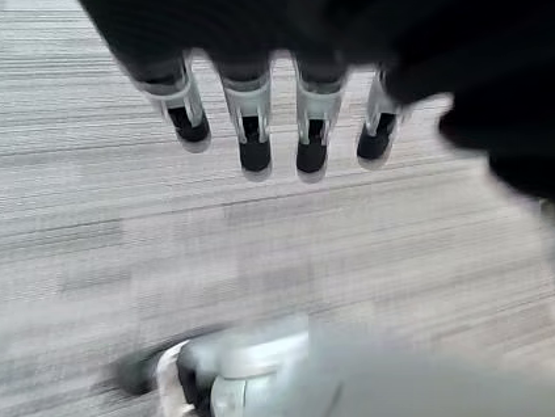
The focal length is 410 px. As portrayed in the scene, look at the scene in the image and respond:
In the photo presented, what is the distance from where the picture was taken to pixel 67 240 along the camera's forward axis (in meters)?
0.553

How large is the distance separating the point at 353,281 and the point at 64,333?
388 millimetres

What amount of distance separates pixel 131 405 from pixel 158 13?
0.541 meters

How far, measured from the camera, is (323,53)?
7.4 cm

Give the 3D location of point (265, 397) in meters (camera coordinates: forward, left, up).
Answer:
(0.296, 0.008, -0.139)

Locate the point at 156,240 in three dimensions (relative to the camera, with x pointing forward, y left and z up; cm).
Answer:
(56.9, 16.5, -4.5)

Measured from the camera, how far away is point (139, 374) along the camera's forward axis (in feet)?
1.699

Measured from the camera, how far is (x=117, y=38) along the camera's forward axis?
79 mm

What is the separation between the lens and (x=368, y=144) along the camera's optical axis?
15.6 cm

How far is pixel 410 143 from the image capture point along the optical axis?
691 millimetres

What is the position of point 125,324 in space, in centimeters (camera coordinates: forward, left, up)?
(53.3, 19.5, -15.0)

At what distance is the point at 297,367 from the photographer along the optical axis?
0.977 ft

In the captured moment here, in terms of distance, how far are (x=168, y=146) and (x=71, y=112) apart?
0.143 meters

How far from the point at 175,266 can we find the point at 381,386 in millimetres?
415

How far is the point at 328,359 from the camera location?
27.0 cm

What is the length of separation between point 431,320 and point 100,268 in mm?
476

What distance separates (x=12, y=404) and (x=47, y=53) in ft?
1.586

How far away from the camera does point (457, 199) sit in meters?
0.680
